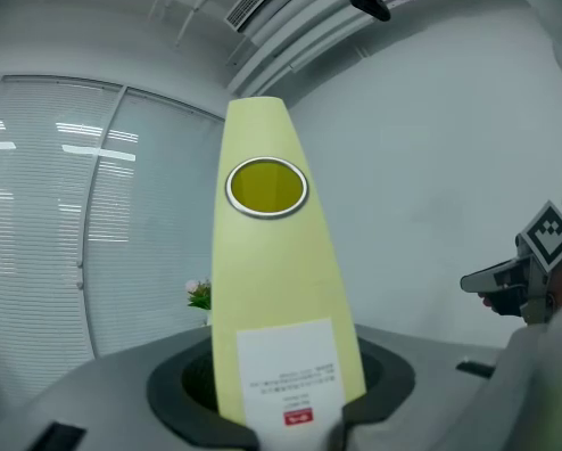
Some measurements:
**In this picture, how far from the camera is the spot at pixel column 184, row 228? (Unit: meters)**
1.039

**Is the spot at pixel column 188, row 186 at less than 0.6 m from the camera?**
No

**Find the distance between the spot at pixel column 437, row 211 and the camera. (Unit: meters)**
0.739

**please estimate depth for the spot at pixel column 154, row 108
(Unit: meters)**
1.003

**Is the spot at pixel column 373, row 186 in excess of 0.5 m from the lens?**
Yes

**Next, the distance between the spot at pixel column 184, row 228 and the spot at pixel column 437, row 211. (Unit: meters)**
1.504

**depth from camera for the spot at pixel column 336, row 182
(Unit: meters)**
1.231

